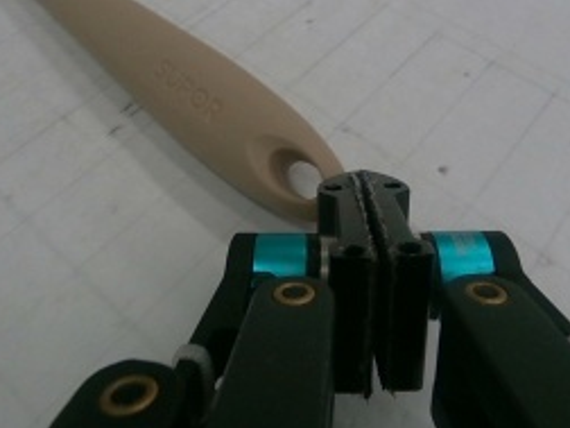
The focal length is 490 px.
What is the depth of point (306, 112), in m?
0.135
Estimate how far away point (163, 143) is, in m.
0.129
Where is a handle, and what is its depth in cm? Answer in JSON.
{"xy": [229, 118], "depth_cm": 10.0}
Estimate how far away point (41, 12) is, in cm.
15.4
